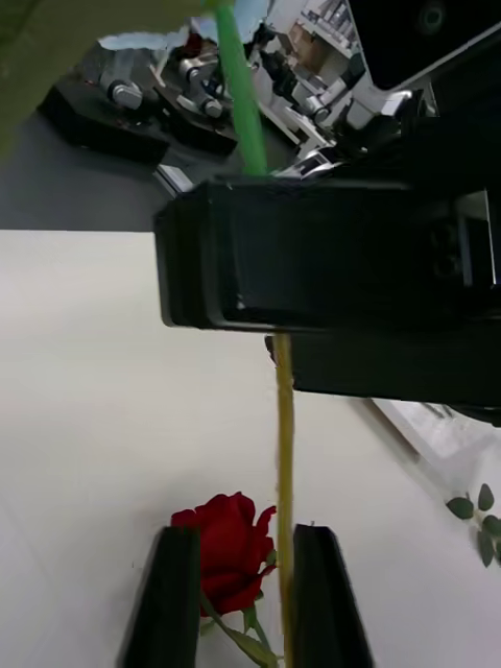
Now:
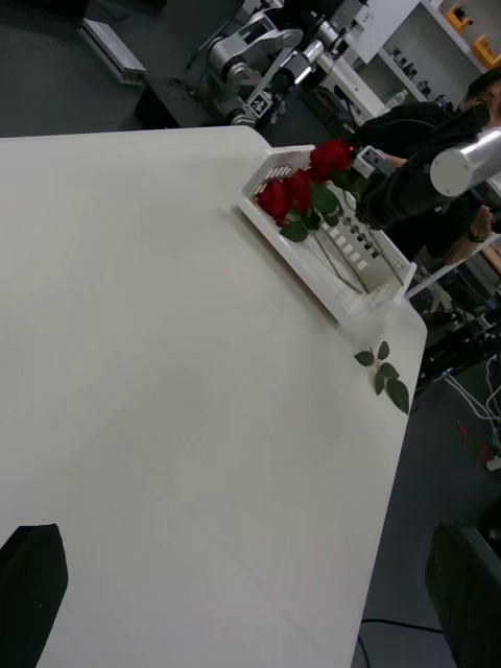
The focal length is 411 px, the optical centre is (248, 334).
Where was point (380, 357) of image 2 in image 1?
[481, 507]
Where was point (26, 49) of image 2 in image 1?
[106, 187]
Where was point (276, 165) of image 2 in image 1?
hidden
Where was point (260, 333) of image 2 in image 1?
[319, 469]
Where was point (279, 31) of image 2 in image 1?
[332, 164]
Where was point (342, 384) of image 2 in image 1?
[436, 548]
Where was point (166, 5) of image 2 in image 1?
[231, 155]
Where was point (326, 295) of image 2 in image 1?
[402, 420]
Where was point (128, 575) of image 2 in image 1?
out of view
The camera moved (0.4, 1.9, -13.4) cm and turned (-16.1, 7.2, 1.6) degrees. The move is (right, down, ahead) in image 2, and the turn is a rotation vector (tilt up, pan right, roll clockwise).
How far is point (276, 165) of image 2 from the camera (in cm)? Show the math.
In image 1: hidden, so can't triangulate
Estimated depth ~ 79.8 cm
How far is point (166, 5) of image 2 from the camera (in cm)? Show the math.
In image 1: (231, 155)
Lens distortion: too large to triangulate
Estimated depth ~ 352.2 cm
